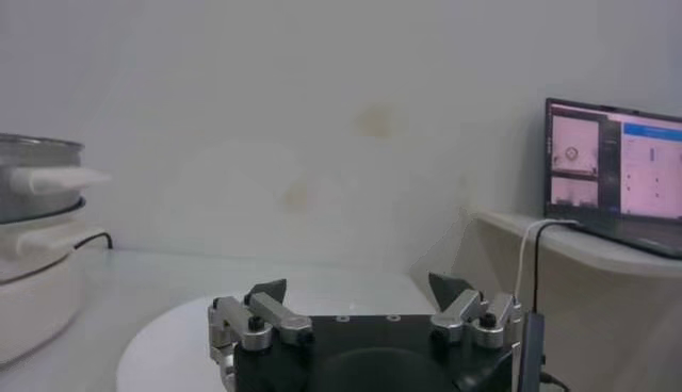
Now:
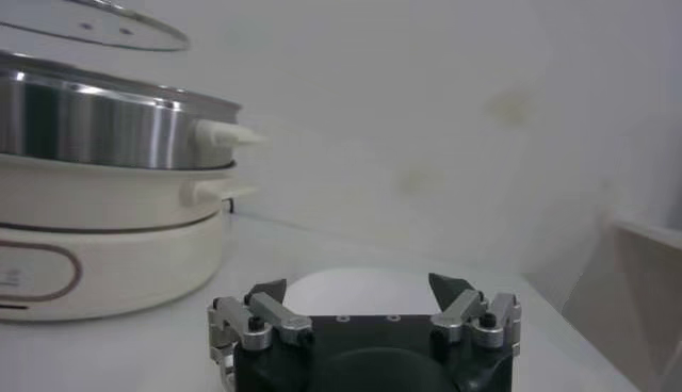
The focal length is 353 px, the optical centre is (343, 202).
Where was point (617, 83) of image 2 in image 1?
[459, 94]
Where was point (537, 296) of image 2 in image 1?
[414, 288]
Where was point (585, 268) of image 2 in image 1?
[457, 256]
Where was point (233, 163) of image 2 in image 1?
[82, 202]
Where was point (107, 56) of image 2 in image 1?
out of view
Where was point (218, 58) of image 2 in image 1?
[76, 87]
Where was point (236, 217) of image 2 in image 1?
[113, 253]
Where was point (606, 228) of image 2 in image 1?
[468, 219]
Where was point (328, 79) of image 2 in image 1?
[199, 103]
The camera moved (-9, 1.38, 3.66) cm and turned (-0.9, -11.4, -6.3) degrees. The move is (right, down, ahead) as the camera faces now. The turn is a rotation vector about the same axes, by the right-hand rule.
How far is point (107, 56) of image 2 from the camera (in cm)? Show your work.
Same point in image 1: out of view, so can't triangulate
Estimated depth: about 74.1 cm
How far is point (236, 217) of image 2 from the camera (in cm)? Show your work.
Same point in image 1: (113, 253)
Lens distortion: small
Corrected for the turn = (113, 253) rotated by (0.9, 11.4, 6.3) degrees = (199, 223)
Shift in x = 199 - 236 = -37 px
Pixels from centre = 199 - 343 = -144 px
Depth = (focal length * move right - pixels from centre * move ahead) / shift = (353 * (-9) - (-144) * 3.66) / (-37) = (-3177 - (-527.04)) / (-37) = -2649.96 / (-37) = 71.6 cm
